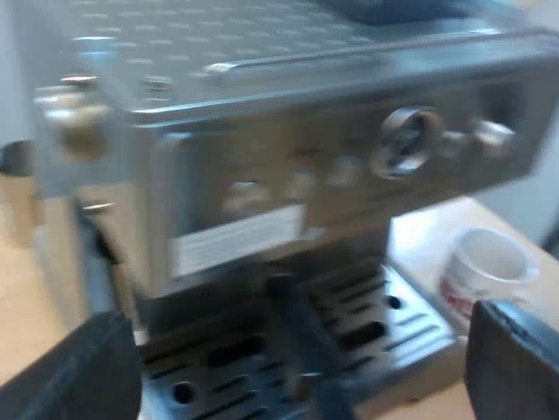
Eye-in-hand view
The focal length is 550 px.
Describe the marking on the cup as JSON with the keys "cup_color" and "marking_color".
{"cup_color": "white", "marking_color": "red"}
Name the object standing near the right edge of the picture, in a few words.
a small white cup
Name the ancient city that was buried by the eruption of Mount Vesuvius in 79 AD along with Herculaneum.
Pompeii was buried along with Herculaneum.
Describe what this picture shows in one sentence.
A blurry close-up shows a metallic espresso machine with a slotted drip tray, beside a white cup on a light surface, with dark gripper fingers at the bottom corners.
please estimate depth for the point near (294, 323)
(in meters) Roughly is fine. Answer in a sentence.
Its depth is about 0.29 m.
please estimate depth for pixel (244, 141)
(in meters) Roughly is fine. Answer in a sentence.
It's about 0.23 m away.
